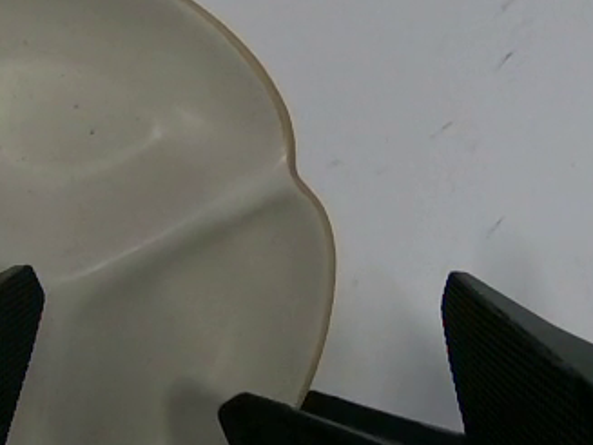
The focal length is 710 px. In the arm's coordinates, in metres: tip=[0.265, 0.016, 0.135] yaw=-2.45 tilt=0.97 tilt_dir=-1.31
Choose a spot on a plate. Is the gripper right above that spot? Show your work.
Plate: pixel (17, 213)
Where the gripper would land: (73, 235)
Gap right in the image: about -0.019 m
Gap up in the image: about 0.008 m
Image right, in the arm's axes = (cos(yaw), sin(yaw)) = (cos(-2.45), sin(-2.45)) = (-0.770, -0.638)
Image up, in the arm's axes = (-sin(yaw), cos(yaw)) = (0.638, -0.770)
Move = gap right * image right + gap up * image up = -0.019 * (-0.770, -0.638) + 0.008 * (0.638, -0.770) = (0.020, 0.006) m
Goal = tip + move = (0.265, 0.016) + (0.020, 0.006) = (0.285, 0.022) m
Length of the move = sqrt(0.020^2 + 0.006^2) = 0.021 m
Lined up (within 0.02 m)? 0.021 >= 0.02, so no
